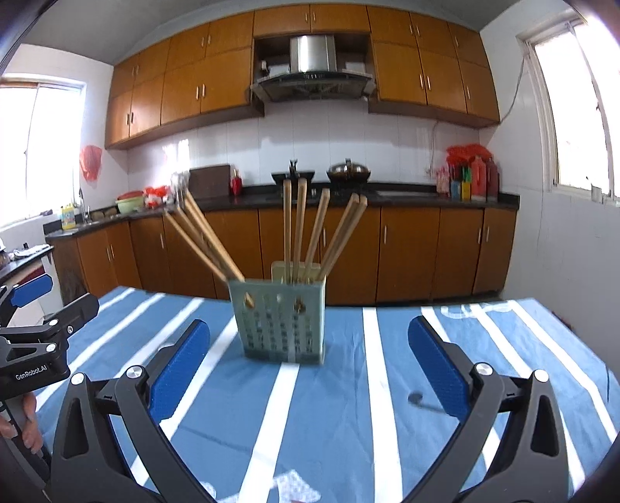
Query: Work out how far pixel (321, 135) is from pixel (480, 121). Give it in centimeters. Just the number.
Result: 140.6
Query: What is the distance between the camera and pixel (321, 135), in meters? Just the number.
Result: 1.794
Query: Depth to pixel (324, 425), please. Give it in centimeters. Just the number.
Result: 22.7
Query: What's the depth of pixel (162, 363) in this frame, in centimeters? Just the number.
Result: 7.1
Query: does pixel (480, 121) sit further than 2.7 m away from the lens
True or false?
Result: false
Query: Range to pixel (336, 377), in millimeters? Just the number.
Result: 308
